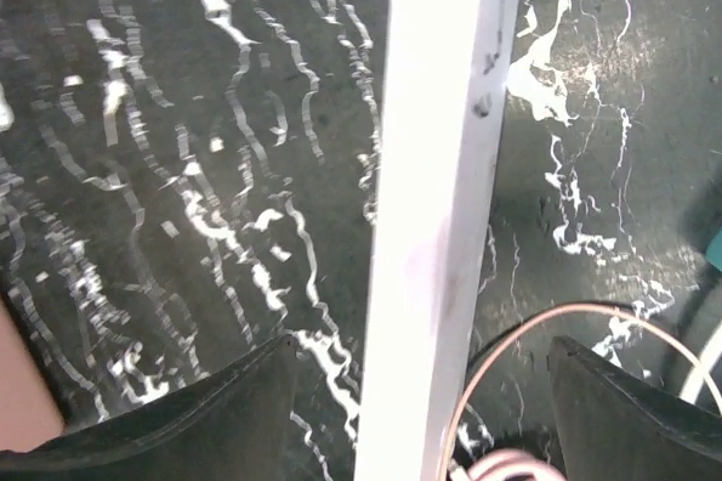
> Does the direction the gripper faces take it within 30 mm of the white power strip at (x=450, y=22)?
No
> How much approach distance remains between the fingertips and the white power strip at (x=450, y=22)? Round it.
9 cm more.
